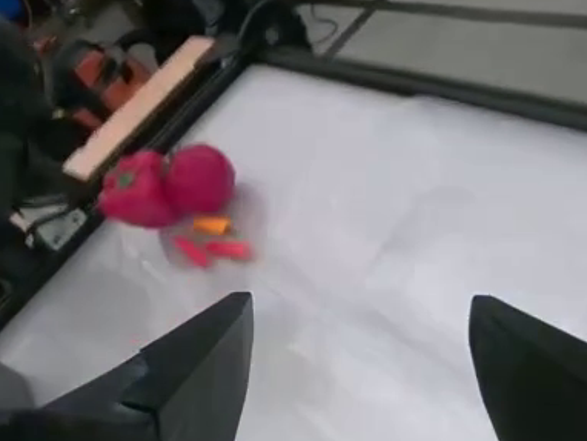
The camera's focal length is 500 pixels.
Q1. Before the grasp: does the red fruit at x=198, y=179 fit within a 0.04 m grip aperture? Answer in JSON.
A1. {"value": false}

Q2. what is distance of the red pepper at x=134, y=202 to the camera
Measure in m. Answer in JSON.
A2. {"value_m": 0.463}

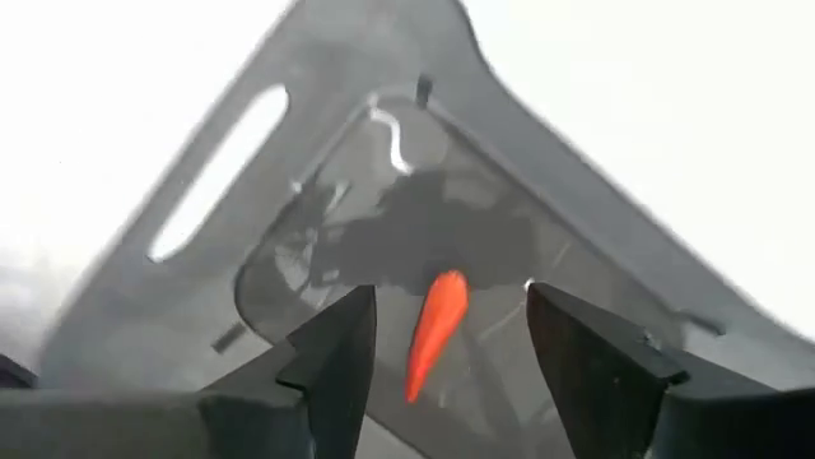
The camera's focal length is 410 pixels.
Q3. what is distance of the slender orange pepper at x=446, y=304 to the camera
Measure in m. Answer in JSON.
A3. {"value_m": 0.167}

